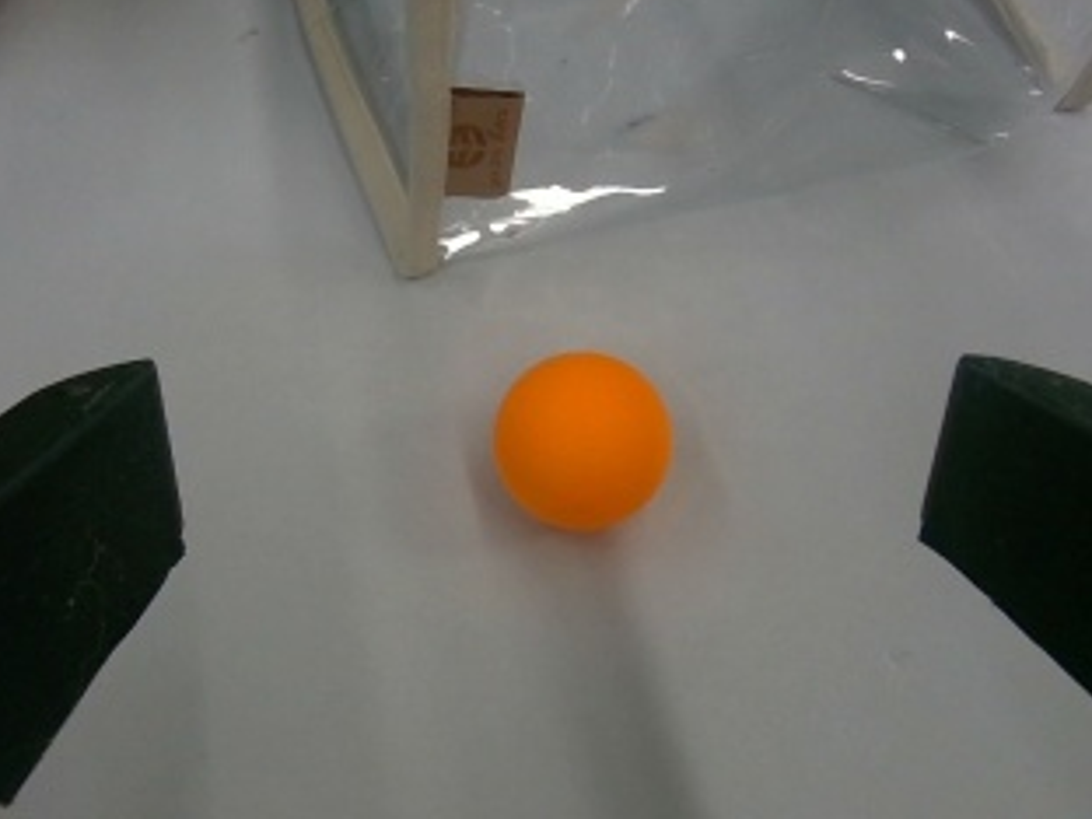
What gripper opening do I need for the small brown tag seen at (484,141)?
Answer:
0.016 m
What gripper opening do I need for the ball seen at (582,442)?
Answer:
0.039 m
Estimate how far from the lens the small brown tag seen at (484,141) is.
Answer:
0.186 m
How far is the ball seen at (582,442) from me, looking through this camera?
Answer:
0.161 m
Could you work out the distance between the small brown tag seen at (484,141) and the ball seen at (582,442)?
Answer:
0.079 m
